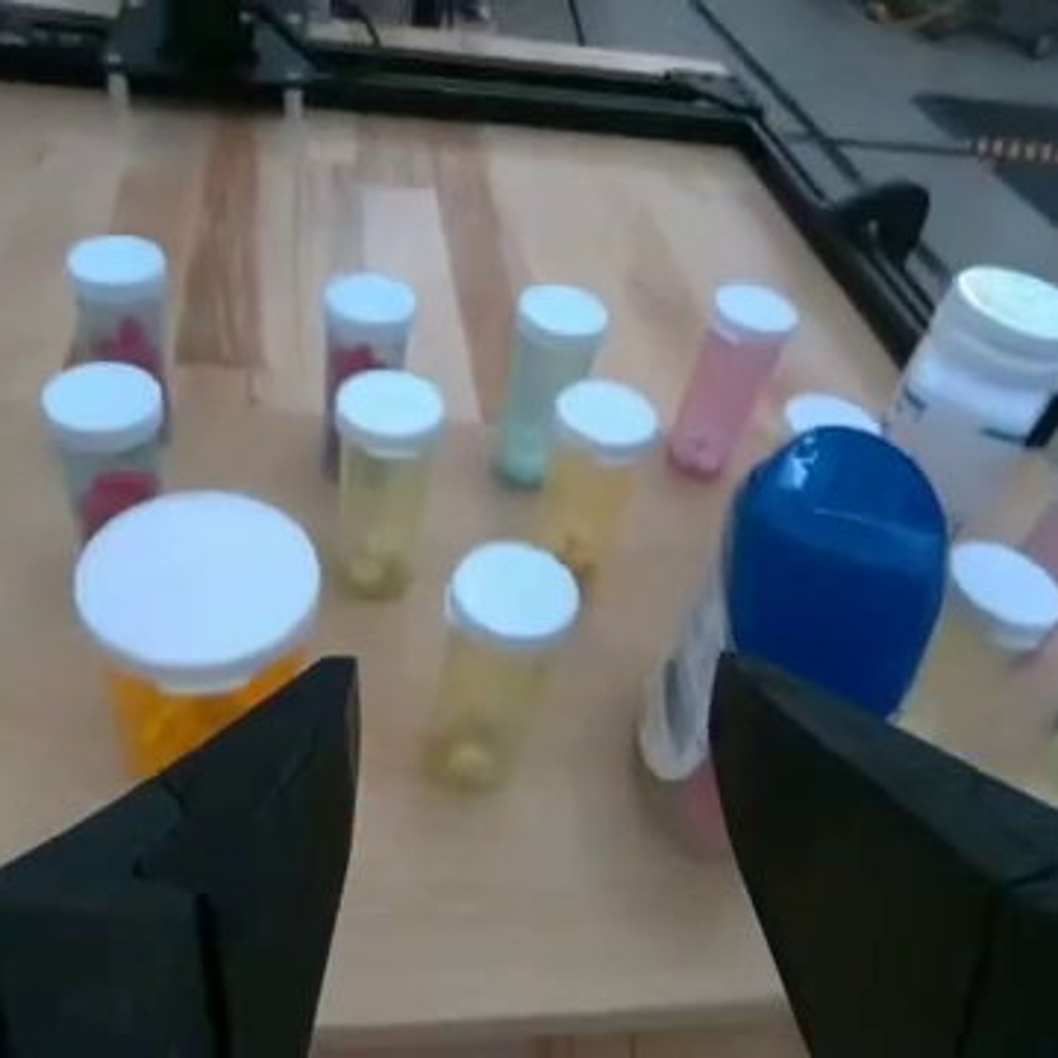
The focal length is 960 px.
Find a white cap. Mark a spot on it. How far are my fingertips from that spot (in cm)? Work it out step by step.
Where the fingertips would meet: pixel (542, 696), depth ≈ 10.9 cm
White cap: pixel (198, 568), depth ≈ 18.7 cm
Ahead = object depth - fingertip depth = 18.7 - 10.9 = 7.8 cm
Right of the fingertips ≈ -5.9 cm
Down from the fingertips ≈ -1.1 cm
Straight-line distance = √(ahead² + right² + down²) = √(7.8² + (-5.9)² + (-1.1)²) = 9.8 cm
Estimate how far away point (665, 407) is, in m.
0.44
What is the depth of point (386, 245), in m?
0.51
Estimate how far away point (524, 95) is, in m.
0.64
